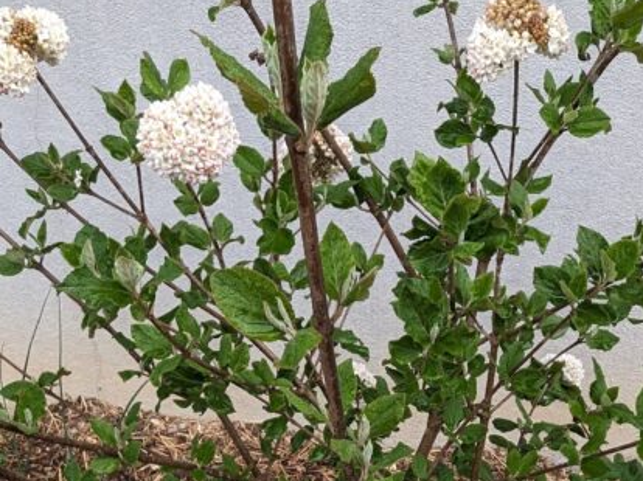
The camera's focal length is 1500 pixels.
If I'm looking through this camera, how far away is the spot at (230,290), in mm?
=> 880
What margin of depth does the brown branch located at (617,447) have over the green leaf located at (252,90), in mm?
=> 395
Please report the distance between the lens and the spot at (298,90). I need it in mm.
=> 780
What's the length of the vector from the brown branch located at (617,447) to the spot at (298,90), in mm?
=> 489
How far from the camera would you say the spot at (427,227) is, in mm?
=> 1049
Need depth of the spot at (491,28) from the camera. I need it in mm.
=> 1129
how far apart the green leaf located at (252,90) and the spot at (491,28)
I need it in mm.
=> 406
